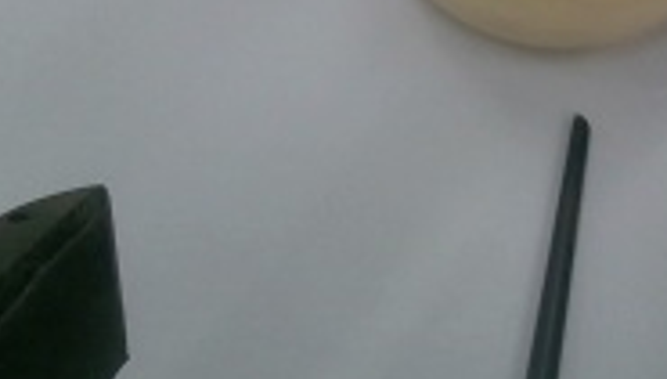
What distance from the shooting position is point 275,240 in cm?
21.1

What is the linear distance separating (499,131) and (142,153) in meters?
0.100

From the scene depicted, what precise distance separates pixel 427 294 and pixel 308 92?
0.068 m

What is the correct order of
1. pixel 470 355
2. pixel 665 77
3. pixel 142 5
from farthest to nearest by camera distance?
pixel 142 5 > pixel 665 77 > pixel 470 355

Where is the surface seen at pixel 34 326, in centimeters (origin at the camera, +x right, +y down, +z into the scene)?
(-2.8, 1.3, 7.6)

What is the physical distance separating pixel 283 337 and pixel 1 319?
0.438ft

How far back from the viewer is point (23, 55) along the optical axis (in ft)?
0.781

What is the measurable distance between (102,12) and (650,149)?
16.6cm

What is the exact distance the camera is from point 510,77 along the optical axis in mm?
222

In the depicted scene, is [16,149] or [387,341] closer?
[387,341]

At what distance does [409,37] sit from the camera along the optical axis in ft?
0.753

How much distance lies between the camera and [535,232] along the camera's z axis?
205 millimetres

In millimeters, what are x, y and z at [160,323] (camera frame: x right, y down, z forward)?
(-44, 34, 206)

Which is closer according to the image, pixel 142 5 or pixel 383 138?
pixel 383 138

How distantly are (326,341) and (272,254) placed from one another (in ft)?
0.090

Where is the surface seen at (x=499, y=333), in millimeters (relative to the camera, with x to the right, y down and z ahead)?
(42, 37, 197)

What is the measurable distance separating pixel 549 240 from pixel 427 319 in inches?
1.53

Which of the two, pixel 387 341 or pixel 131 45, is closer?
pixel 387 341

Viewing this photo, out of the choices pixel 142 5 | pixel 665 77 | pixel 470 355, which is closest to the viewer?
pixel 470 355

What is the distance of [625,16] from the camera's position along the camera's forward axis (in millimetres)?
201

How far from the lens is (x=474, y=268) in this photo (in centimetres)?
20.3

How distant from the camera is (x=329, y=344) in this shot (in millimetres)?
200

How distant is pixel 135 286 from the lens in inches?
8.26
